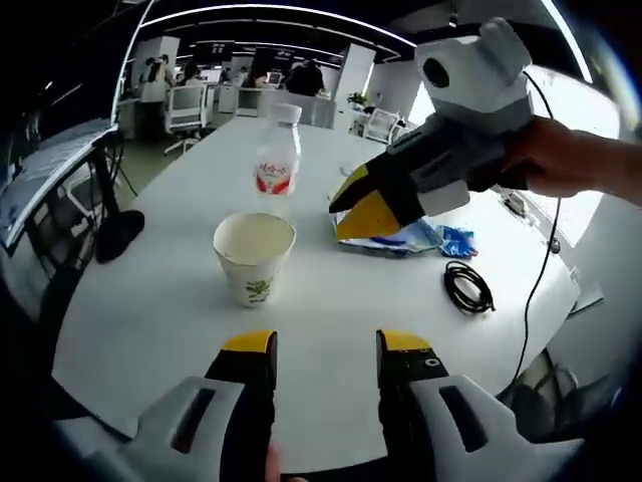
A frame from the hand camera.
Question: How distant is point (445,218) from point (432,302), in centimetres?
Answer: About 34 cm

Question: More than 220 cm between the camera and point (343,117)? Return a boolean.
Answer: True

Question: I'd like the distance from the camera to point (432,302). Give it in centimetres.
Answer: About 27 cm

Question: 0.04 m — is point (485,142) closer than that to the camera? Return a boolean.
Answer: False

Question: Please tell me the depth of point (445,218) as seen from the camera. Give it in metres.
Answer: About 0.51 m

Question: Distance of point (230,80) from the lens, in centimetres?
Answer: About 269 cm

